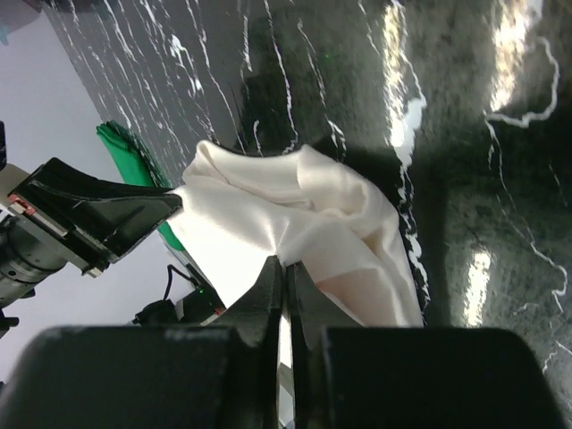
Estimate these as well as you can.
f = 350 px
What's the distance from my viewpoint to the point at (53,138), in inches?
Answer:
26.9 inches
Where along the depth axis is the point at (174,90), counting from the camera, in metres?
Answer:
0.294 metres
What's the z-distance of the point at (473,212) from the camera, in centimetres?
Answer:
12.3 centimetres
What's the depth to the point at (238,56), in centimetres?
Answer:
19.1 centimetres
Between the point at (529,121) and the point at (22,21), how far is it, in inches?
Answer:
27.5 inches
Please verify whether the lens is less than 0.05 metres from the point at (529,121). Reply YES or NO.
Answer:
NO
